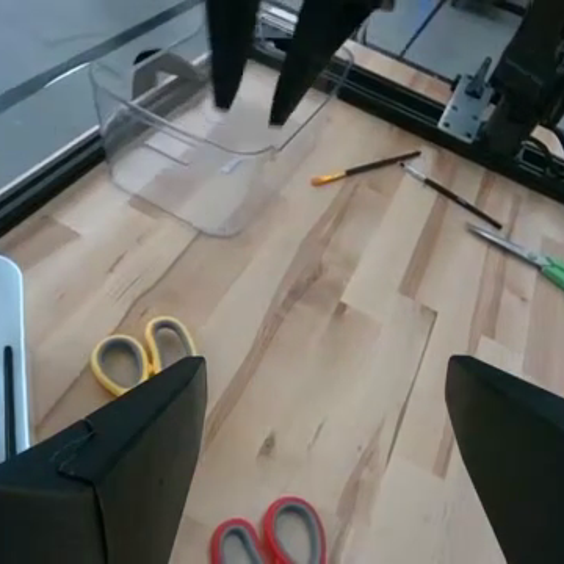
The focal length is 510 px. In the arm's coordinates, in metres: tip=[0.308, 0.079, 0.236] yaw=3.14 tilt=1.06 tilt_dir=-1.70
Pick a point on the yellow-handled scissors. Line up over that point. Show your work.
Yellow-handled scissors: pixel (166, 345)
Spot straight below the gripper: below the picture
Offset right in the picture ~ -0.049 m
Offset up in the picture ~ 0.162 m
Picture right, in the arm's axes = (cos(yaw), sin(yaw)) = (cos(3.14), sin(3.14)) = (-1.000, 0.002)
Picture up, in the arm's axes = (-sin(yaw), cos(yaw)) = (-0.002, -1.000)
Move = offset right * picture right + offset up * picture up = -0.049 * (-1.000, 0.002) + 0.162 * (-0.002, -1.000) = (0.049, -0.162) m
Goal = tip + move = (0.308, 0.079) + (0.049, -0.162) = (0.357, -0.083) m
Length of the move = sqrt(0.049**2 + (-0.162)**2) = 0.169 m
Lined up before the move (within 0.02 m)? 0.169 >= 0.02, so no
